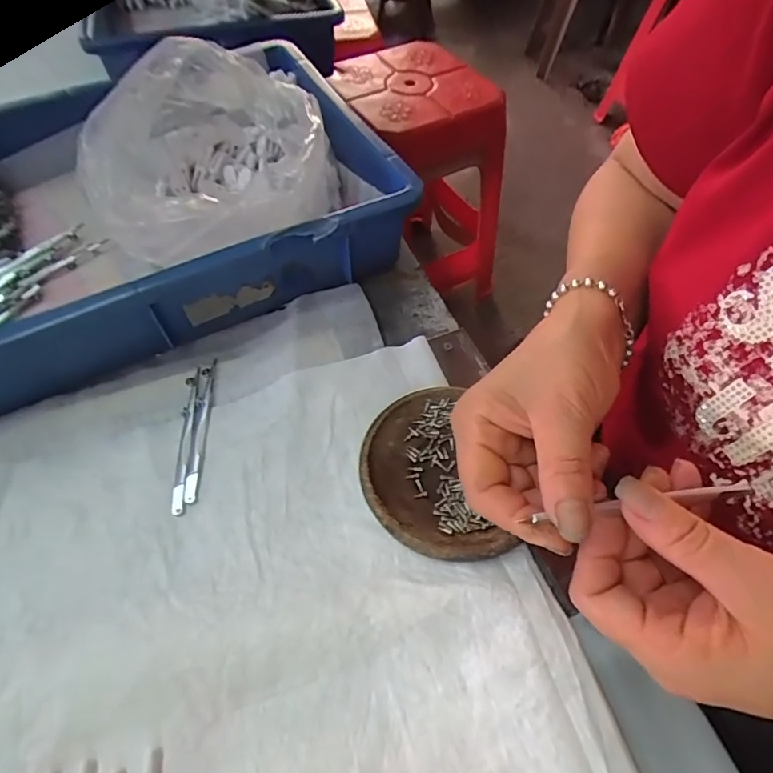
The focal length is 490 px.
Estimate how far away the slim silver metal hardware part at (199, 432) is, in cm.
33.7
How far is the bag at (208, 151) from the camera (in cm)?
40.6
